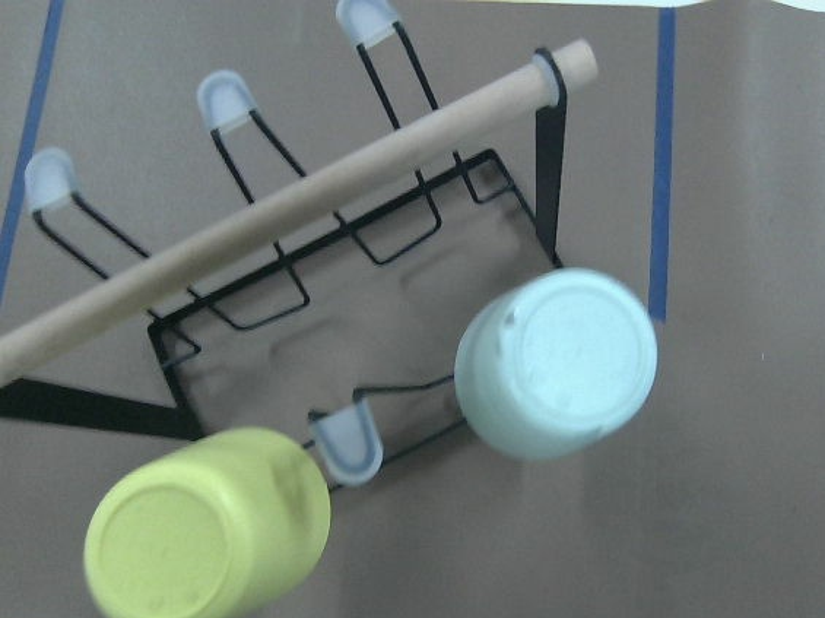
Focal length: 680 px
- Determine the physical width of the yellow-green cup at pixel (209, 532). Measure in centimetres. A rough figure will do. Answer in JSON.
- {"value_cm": 6}
